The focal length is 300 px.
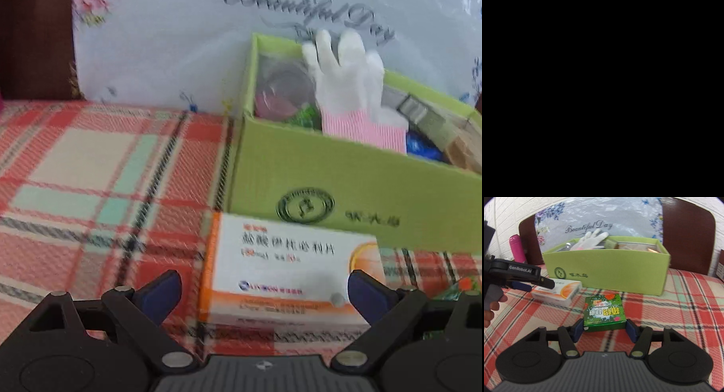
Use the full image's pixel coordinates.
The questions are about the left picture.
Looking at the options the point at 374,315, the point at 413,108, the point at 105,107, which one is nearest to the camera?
the point at 374,315

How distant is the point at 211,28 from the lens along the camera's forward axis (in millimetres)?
246

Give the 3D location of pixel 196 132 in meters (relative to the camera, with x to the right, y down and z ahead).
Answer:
(-0.043, -0.060, 0.273)

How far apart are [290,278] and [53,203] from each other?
0.572 feet

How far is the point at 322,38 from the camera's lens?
9.15 inches

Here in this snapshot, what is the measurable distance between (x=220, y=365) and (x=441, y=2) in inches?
13.65

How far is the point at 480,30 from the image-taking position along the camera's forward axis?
0.691ft

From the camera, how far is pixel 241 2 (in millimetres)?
228

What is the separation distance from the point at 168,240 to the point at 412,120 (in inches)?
8.33

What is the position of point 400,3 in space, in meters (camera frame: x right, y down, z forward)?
(0.152, -0.191, 0.212)

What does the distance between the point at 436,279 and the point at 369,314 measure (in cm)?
13.7

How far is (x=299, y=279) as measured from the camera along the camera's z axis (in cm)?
15.9

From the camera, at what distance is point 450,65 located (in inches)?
9.81

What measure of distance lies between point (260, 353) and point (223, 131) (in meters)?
0.201

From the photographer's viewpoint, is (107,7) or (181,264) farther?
(107,7)

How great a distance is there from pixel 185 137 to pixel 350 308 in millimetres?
197

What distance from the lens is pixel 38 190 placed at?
192 mm

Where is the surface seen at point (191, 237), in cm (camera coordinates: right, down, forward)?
(-3.3, 2.7, 18.9)

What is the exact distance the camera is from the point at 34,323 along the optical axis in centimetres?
6.8

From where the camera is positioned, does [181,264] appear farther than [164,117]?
No

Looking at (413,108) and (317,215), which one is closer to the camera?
(317,215)

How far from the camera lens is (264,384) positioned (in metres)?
0.052

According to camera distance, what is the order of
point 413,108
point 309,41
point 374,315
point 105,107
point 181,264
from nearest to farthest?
1. point 374,315
2. point 181,264
3. point 413,108
4. point 309,41
5. point 105,107
